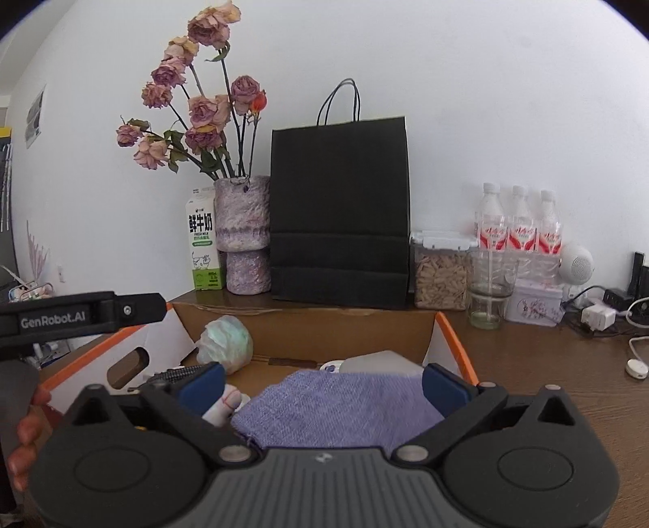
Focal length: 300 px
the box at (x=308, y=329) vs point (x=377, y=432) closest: Point (x=377, y=432).
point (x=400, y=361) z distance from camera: 25.7 cm.
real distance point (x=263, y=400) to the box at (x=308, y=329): 12.8 cm.
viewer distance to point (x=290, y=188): 52.0 cm.
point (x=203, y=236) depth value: 62.5 cm.
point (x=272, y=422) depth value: 20.0 cm.
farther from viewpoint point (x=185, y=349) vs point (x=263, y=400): Point (x=185, y=349).
